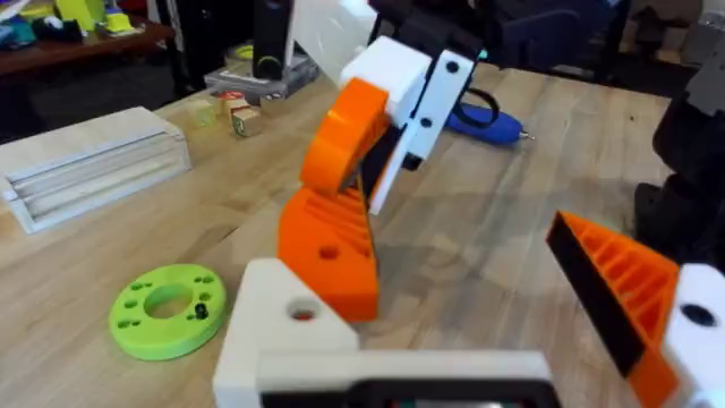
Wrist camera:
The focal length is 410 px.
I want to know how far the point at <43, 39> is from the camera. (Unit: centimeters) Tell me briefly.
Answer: The camera sees the point at <43, 39> at a depth of 127.7 cm.
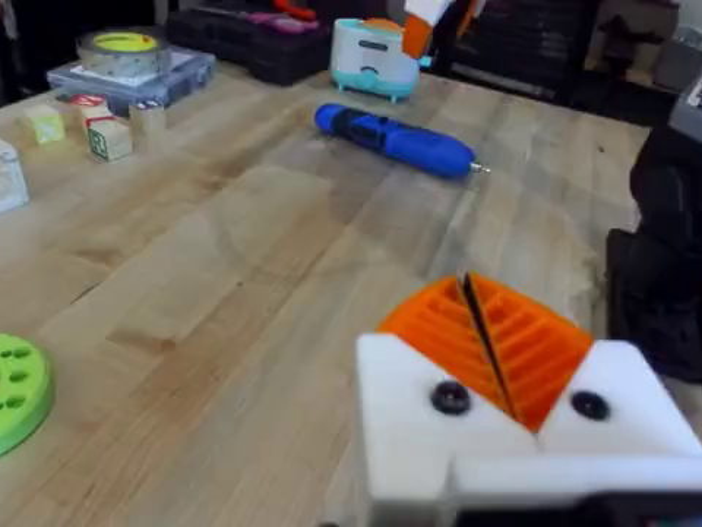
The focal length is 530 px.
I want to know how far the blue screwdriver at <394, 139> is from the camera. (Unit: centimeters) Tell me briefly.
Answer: The camera sees the blue screwdriver at <394, 139> at a depth of 62.2 cm.
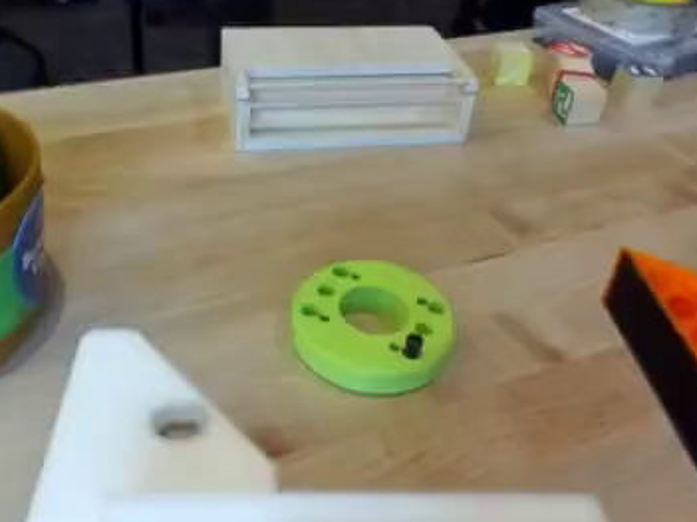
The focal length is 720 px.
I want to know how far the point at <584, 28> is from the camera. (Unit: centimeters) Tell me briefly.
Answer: The camera sees the point at <584, 28> at a depth of 72.2 cm.
